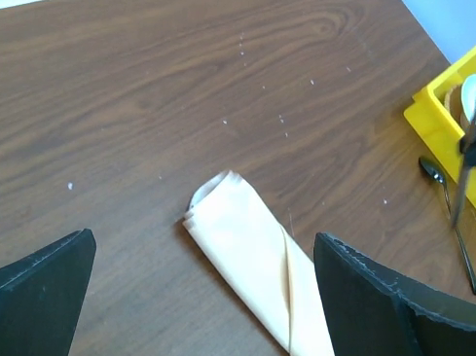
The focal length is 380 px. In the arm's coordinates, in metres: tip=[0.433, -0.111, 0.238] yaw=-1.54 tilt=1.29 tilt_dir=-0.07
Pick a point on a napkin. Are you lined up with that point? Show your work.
Napkin: pixel (233, 226)
Where the gripper would land, going straight down: (123, 302)
Gap right in the picture: about 0.095 m
Gap up in the picture: about 0.075 m
Picture right, in the arm's axes = (cos(yaw), sin(yaw)) = (cos(-1.54), sin(-1.54)) = (0.031, -1.000)
Picture up, in the arm's axes = (-sin(yaw), cos(yaw)) = (1.000, 0.031)
Move = gap right * picture right + gap up * picture up = 0.095 * (0.031, -1.000) + 0.075 * (1.000, 0.031) = (0.078, -0.093) m
New position = tip + move = (0.433, -0.111) + (0.078, -0.093) = (0.511, -0.204) m
Distance to move = sqrt(0.078^2 + (-0.093)^2) = 0.121 m
Lined up (within 0.02 m)? 0.121 >= 0.02, so no
